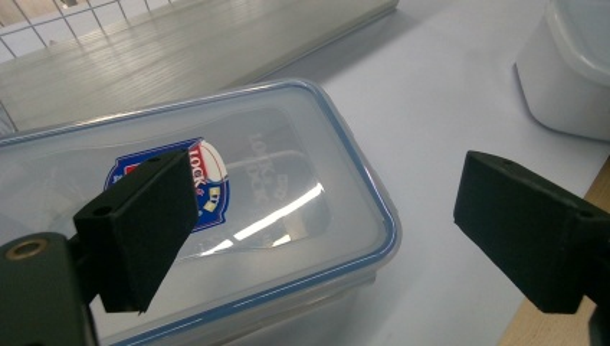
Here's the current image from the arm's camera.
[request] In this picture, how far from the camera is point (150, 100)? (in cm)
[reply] about 25.1 cm
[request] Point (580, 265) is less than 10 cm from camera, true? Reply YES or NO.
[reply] YES
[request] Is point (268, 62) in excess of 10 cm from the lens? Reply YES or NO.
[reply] YES
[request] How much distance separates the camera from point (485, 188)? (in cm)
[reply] about 8.8 cm
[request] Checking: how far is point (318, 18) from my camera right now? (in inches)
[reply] about 13.2 in
